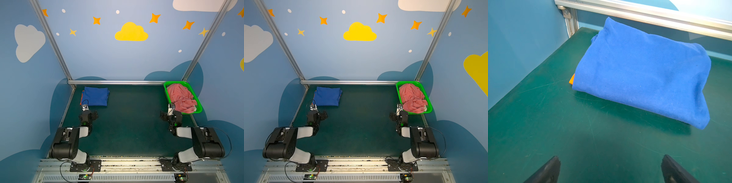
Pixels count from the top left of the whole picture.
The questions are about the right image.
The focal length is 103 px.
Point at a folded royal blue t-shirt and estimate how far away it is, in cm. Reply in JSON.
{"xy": [640, 71], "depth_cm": 19.7}
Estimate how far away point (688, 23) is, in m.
0.277
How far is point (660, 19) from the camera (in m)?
0.284
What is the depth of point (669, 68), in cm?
19.8
